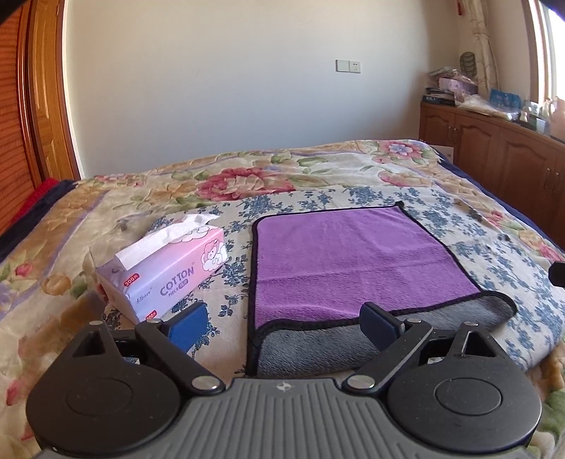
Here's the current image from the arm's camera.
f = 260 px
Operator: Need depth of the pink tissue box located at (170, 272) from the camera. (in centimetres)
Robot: 27.1 centimetres
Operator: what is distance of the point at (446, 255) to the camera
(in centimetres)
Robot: 33.7 centimetres
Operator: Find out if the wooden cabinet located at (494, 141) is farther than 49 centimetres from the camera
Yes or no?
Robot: Yes
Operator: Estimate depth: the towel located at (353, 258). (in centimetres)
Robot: 35.2 centimetres
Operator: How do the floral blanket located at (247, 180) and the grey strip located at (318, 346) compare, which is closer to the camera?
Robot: The grey strip
